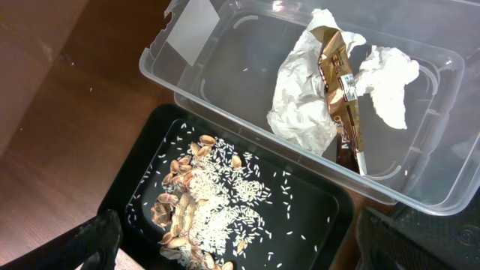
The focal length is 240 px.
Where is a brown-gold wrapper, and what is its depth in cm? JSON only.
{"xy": [334, 66], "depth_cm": 27.1}
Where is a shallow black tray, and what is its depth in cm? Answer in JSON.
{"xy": [322, 209], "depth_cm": 28.0}
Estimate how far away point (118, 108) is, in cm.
39.8
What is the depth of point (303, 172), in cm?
29.2
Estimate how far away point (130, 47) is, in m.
0.421
